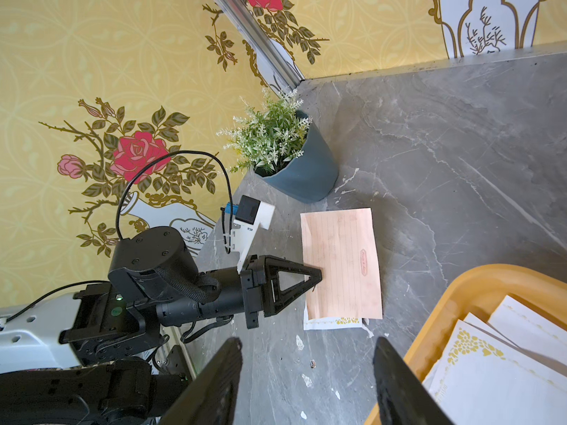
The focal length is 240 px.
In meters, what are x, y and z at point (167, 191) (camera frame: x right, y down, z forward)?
(-0.305, -0.051, 0.661)

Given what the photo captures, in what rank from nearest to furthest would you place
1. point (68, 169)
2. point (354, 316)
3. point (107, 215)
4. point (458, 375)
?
point (458, 375)
point (354, 316)
point (68, 169)
point (107, 215)

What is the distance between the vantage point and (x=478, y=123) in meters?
0.333

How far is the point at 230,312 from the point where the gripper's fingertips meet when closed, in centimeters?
20.6

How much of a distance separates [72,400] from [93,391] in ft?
0.076

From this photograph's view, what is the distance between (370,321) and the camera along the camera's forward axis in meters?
0.316

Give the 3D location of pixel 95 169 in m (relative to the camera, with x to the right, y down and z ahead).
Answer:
(-0.420, -0.091, 0.573)

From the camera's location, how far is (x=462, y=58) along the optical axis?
40.3 cm

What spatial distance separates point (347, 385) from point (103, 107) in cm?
68.4

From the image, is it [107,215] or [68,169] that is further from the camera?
[107,215]

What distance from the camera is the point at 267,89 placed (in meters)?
0.743

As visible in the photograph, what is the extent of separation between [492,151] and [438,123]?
95 millimetres

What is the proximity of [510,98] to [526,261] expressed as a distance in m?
0.227

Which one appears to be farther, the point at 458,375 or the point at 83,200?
the point at 83,200

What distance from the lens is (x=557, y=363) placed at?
0.609 ft

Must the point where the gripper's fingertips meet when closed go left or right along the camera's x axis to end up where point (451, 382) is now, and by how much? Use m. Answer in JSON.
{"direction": "right", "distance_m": 0.157}

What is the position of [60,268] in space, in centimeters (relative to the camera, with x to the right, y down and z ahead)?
(-50.4, 11.9, 58.3)

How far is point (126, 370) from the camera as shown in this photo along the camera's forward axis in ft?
1.336

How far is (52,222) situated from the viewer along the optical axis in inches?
21.89

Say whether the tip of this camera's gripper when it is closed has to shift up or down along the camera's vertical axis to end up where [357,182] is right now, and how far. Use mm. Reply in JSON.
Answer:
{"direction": "up", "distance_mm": 102}

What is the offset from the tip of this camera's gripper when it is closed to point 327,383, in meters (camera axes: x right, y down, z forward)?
(0.053, 0.165, 0.225)

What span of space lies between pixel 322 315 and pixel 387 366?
0.876 ft

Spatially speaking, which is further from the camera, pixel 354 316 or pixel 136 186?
pixel 136 186

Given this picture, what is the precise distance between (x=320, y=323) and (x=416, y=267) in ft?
0.521

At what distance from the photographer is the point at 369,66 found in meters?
0.553

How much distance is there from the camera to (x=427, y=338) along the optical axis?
0.223m

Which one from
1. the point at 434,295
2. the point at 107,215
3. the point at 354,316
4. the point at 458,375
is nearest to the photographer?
the point at 458,375
